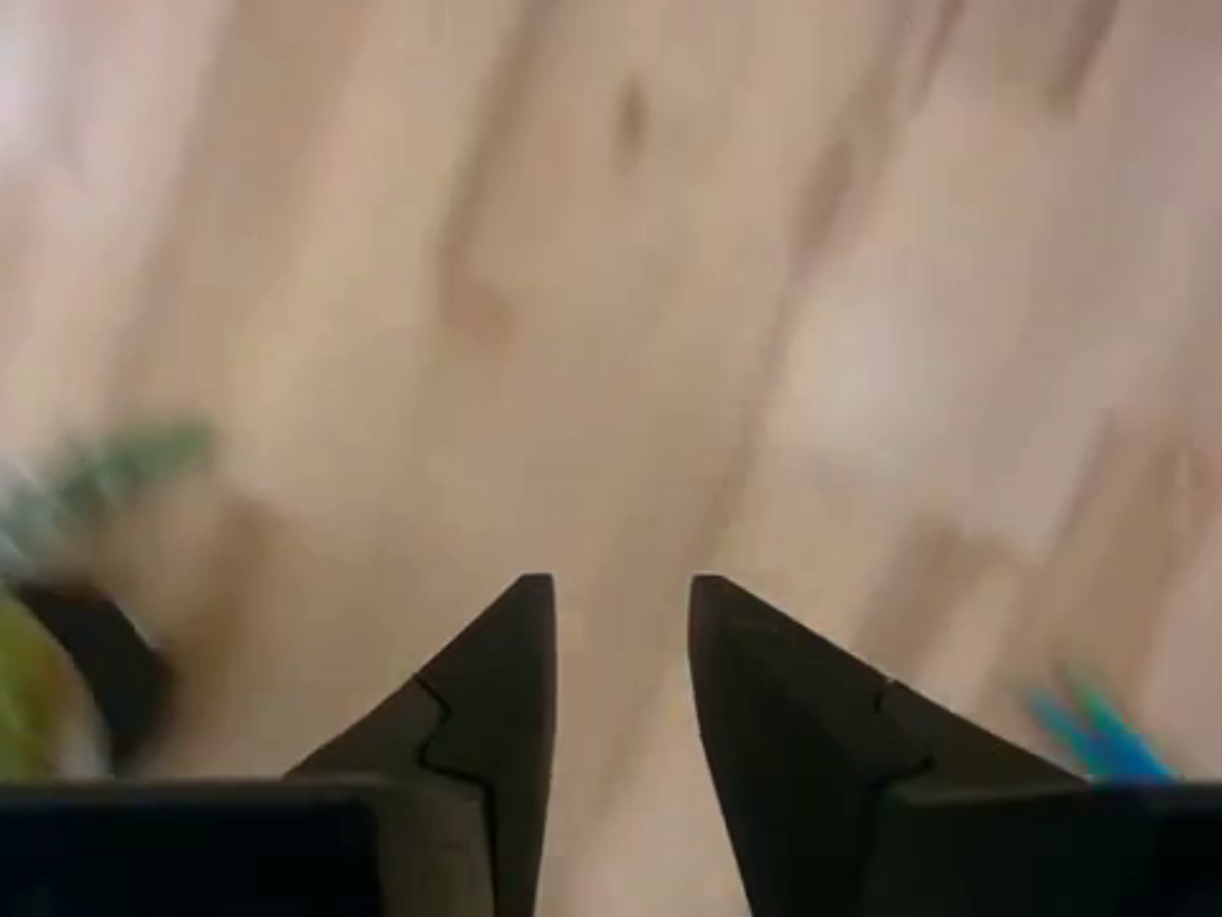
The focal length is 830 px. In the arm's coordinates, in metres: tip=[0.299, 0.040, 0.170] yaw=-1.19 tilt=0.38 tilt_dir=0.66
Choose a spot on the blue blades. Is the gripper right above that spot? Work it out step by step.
Blue blades: pixel (1088, 719)
Where the gripper would land: (638, 534)
Error right in the image ≈ 0.142 m
Error up in the image ≈ -0.059 m
Image right, in the arm's axes = (cos(yaw), sin(yaw)) = (cos(-1.19), sin(-1.19)) = (0.372, -0.928)
Image up, in the arm's axes = (-sin(yaw), cos(yaw)) = (0.928, 0.372)
Move = error right × image right + error up × image up = 0.142 × (0.372, -0.928) + (-0.059) × (0.928, 0.372) = (-0.002, -0.154) m
Target = tip + move = (0.299, 0.040) + (-0.002, -0.154) = (0.297, -0.114) m
Length of the move = √((-0.002)² + (-0.154)²) = 0.154 m
Lined up (within 0.02 m)? 0.154 ≥ 0.02, so no
